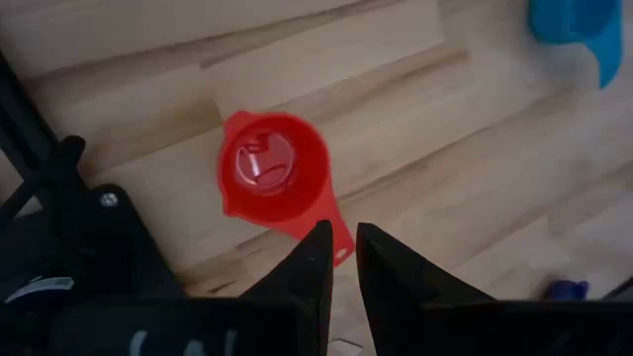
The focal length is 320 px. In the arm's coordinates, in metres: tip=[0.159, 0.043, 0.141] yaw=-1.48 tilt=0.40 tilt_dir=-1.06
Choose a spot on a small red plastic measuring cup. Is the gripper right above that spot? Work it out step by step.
Small red plastic measuring cup: at (274, 173)
Where the gripper would land: (264, 173)
Error right in the picture ≈ 0.008 m
Error up in the picture ≈ -0.001 m
Picture right, in the arm's axes = (cos(yaw), sin(yaw)) = (cos(-1.48), sin(-1.48)) = (0.091, -0.996)
Picture up, in the arm's axes = (-sin(yaw), cos(yaw)) = (0.996, 0.091)
Move = error right × picture right + error up × picture up = 0.008 × (0.091, -0.996) + (-0.001) × (0.996, 0.091) = (0.000, -0.008) m
New position = tip + move = (0.159, 0.043) + (0.000, -0.008) = (0.159, 0.035) m
Distance to move = √(0.000² + (-0.008)²) = 0.008 m
Lined up (within 0.02 m)? 0.008 < 0.02, so yes
